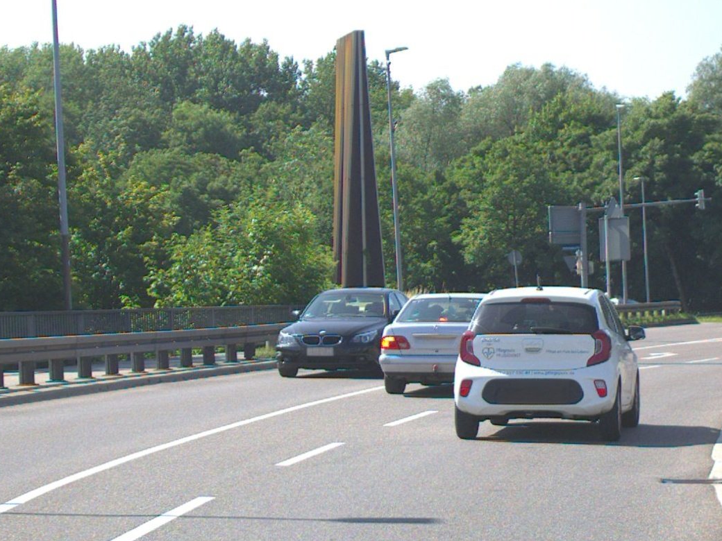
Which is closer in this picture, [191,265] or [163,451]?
[163,451]

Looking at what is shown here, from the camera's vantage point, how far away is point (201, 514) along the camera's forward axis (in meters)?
15.8

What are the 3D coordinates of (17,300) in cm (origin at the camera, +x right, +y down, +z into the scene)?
(-665, 58, 4611)

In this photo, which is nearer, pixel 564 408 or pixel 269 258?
pixel 564 408

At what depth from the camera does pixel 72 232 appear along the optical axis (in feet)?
154

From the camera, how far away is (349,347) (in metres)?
39.1

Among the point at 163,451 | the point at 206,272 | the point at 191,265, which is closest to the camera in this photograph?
the point at 163,451

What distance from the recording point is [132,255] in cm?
5731

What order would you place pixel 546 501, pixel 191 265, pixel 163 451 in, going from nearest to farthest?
pixel 546 501 < pixel 163 451 < pixel 191 265

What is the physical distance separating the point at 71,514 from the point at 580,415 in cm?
745

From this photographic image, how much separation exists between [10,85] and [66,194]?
104 inches

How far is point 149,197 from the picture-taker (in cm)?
5848

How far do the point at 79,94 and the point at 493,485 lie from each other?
27265mm

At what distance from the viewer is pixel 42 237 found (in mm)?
44111

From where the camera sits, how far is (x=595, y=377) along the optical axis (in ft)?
72.7

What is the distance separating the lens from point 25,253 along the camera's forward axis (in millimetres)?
44132

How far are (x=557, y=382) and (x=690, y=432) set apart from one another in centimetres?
338

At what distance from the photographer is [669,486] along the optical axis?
18126mm

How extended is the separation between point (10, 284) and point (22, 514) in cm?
2848

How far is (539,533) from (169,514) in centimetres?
266

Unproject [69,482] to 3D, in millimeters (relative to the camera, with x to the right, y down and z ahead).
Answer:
(-2247, 1625, 18304)

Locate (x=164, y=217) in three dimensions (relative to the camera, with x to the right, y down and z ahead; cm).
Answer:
(-490, -132, 5933)

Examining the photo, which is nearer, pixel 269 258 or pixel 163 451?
pixel 163 451
